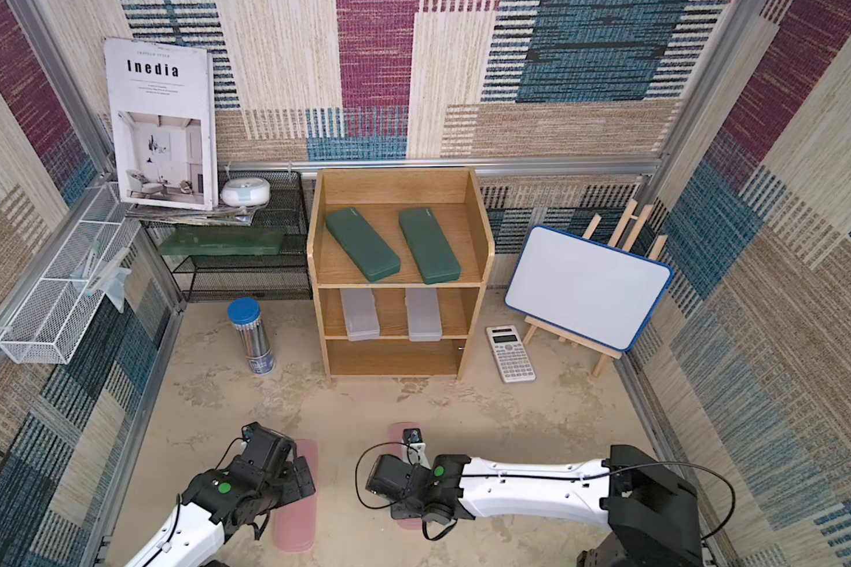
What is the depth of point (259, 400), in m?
1.03
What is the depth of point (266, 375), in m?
1.07
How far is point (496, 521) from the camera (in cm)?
84.6
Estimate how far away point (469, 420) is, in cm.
98.6
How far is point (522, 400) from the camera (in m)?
1.02
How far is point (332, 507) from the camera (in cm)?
86.4
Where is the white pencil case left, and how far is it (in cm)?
(360, 315), 93.3 cm
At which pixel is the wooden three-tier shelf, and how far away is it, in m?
(406, 256), 0.858 m
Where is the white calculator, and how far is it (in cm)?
(510, 356), 107.6 cm
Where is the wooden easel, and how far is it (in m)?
(534, 324), 1.065 m
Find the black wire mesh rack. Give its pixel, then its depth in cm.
(201, 278), 120.8 cm
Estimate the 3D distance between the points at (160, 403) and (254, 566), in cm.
44.0
